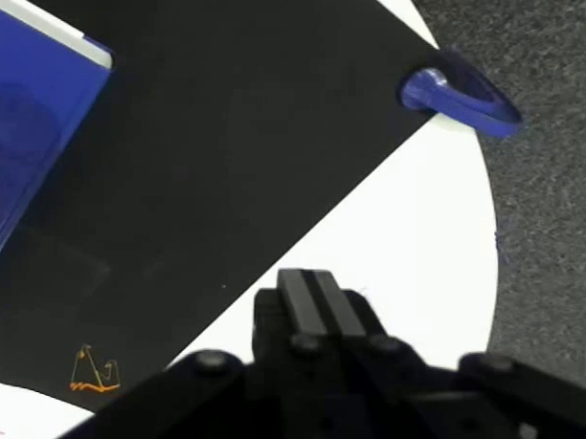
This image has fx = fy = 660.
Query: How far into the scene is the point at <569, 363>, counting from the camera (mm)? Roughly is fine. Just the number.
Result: 1938
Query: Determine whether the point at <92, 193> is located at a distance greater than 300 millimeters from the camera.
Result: Yes
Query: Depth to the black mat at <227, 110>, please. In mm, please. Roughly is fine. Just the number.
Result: 426
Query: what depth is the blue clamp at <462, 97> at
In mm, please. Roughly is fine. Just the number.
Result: 441
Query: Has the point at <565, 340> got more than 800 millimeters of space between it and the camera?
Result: Yes
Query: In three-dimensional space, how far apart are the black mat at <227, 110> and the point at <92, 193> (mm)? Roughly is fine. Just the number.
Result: 112
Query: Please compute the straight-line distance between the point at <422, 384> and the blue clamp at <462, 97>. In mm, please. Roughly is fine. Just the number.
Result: 350
